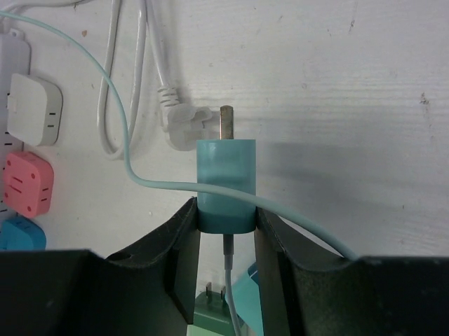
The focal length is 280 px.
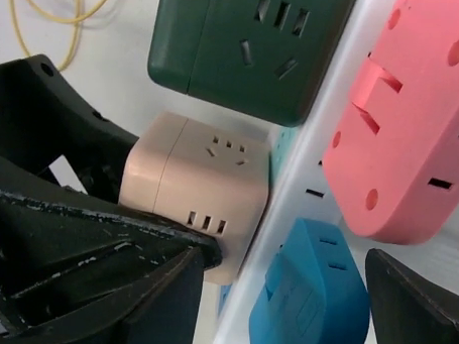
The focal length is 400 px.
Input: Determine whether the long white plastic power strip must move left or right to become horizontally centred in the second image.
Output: Left
